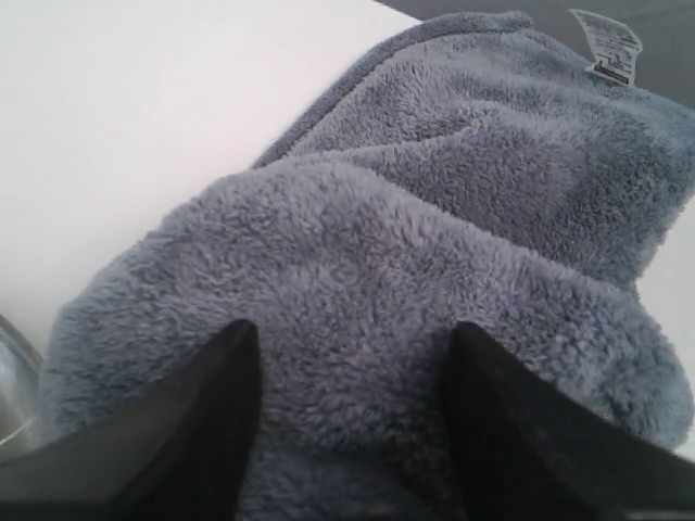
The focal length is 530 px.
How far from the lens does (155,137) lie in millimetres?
234

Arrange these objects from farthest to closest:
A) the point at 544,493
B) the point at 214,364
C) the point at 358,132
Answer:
the point at 358,132, the point at 214,364, the point at 544,493

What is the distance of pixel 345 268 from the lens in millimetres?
123

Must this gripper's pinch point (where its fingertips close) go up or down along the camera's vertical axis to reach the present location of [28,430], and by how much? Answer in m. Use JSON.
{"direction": "down", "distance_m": 0.029}

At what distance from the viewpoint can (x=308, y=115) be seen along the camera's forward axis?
23.5 cm

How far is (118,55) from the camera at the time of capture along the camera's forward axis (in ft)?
0.82

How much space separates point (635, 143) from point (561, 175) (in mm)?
30

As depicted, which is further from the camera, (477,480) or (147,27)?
(147,27)

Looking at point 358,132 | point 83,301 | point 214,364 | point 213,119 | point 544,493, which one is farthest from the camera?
point 213,119

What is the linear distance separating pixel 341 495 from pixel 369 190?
6.7 cm

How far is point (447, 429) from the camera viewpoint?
0.12 meters

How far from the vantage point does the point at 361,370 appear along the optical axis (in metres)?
0.11

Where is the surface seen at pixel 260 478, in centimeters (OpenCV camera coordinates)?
(-1.6, 4.5, 10.1)

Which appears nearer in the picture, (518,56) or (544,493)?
(544,493)

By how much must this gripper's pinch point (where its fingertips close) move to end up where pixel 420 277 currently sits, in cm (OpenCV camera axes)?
(1.6, -2.5, 0.3)

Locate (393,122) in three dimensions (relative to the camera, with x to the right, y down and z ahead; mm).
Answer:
(18, -45, 205)

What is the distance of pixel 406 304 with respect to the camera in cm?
11.9

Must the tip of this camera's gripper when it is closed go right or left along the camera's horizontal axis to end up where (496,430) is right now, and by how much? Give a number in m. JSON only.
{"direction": "right", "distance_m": 0.023}

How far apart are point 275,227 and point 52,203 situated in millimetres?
137

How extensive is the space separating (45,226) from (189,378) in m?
0.16

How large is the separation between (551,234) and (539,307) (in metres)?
0.07

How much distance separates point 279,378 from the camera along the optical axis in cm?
10.9

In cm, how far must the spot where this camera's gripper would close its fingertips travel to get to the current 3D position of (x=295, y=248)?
3.5

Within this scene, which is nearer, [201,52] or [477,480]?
[477,480]

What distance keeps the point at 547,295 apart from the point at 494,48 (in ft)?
0.58

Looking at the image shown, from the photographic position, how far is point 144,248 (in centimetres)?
12.8

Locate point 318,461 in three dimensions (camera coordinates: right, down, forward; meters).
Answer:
(-0.005, 0.043, 0.104)
